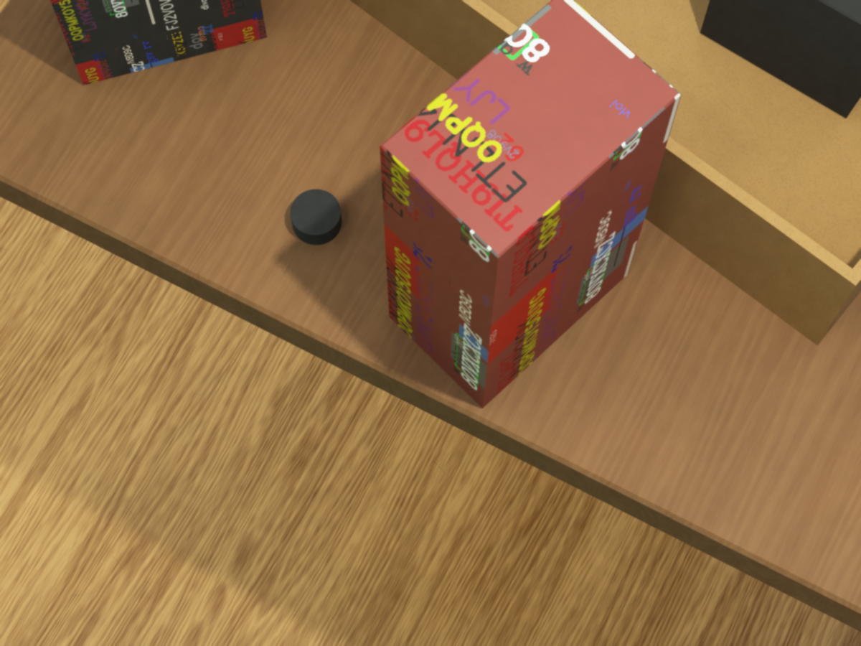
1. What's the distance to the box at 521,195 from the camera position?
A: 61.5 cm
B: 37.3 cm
A
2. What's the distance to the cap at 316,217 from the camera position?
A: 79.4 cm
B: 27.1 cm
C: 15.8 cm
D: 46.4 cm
A
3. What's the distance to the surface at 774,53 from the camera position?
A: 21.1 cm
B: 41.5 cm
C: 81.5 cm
C
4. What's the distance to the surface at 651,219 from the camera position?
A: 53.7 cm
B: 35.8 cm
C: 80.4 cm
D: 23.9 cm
C
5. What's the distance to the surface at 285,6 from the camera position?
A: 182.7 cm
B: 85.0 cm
B
